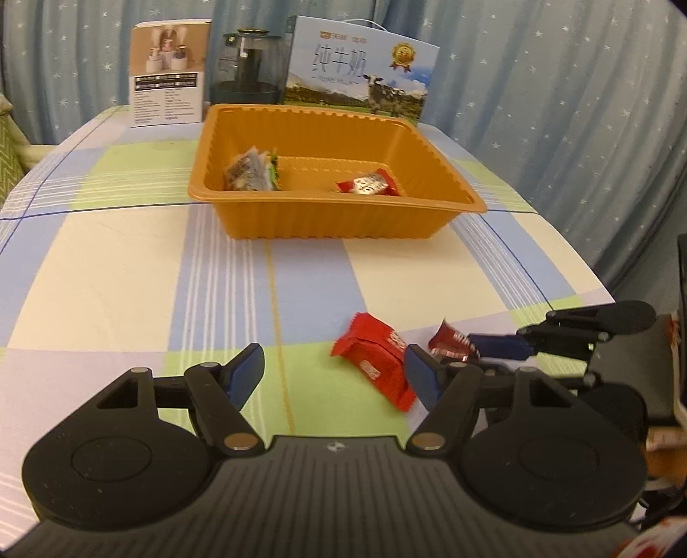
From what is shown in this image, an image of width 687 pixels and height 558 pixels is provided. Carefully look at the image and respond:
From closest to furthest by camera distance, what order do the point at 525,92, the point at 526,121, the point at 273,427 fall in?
the point at 273,427, the point at 525,92, the point at 526,121

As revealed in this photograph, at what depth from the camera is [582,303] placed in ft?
1.047

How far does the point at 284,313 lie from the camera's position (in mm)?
234

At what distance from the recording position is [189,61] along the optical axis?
15.80 inches

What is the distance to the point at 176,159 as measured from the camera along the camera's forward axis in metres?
0.367

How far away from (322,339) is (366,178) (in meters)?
0.197

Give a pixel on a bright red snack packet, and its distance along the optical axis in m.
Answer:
(375, 359), 0.197 m

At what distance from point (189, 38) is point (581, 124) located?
43.35 inches

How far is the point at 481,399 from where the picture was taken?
0.269 ft

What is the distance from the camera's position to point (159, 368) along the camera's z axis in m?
0.179

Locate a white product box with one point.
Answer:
(170, 73)

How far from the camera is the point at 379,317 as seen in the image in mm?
250

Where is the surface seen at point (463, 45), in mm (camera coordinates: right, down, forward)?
(330, -582, 622)

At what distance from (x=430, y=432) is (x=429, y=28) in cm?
82.3

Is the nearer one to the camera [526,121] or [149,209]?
[149,209]

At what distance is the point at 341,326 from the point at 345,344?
1.23 inches

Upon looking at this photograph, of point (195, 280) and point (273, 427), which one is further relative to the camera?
point (195, 280)

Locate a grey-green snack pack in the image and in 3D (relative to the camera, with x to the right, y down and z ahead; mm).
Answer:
[253,172], at (-76, -94, 284)

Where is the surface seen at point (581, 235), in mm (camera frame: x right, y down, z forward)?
(905, -133, 920)

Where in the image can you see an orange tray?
(335, 221)

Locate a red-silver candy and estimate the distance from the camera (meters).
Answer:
(366,183), 0.340 meters

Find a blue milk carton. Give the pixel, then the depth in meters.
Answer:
(360, 69), 0.491 meters

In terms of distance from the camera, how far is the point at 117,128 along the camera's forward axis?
0.428m
